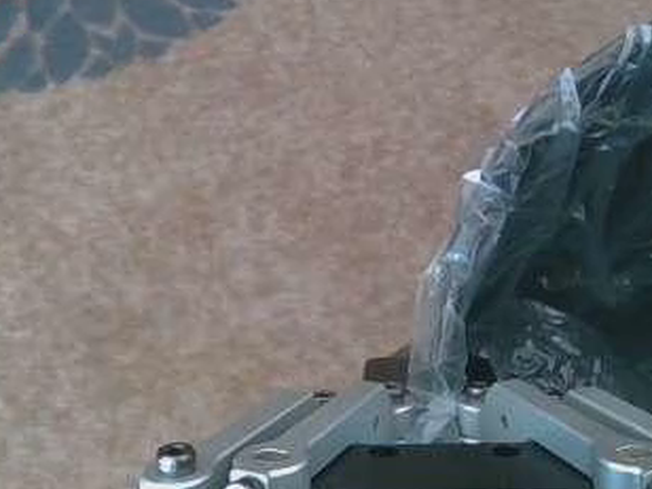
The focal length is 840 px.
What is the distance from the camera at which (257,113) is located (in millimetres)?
545

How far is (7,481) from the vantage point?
0.435m

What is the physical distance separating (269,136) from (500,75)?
6.48 inches

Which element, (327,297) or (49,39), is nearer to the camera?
(327,297)

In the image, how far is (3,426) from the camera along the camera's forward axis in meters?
0.448

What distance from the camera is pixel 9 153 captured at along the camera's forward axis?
529mm

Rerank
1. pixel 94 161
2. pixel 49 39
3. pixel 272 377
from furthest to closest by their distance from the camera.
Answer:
pixel 49 39, pixel 94 161, pixel 272 377

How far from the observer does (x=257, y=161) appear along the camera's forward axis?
0.527 m

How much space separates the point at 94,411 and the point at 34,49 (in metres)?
0.261

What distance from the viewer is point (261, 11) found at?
58.8 cm

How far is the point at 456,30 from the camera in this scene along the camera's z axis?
0.580 m

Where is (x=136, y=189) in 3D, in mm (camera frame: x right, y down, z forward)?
(-115, -34, 517)

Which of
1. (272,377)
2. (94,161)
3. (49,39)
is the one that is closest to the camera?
(272,377)

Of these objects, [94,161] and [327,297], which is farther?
[94,161]

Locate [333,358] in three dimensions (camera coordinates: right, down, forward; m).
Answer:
(0.005, 0.062, 0.465)

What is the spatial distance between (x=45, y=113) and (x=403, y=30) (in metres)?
0.247

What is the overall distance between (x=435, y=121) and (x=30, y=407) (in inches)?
11.54

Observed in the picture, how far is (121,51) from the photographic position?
57.0cm

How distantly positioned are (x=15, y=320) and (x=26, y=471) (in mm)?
84

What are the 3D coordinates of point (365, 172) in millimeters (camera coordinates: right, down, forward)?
(25, -46, 522)

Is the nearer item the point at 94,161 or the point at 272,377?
the point at 272,377

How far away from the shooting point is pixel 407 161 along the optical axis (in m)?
0.527

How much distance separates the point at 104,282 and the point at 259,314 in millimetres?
90
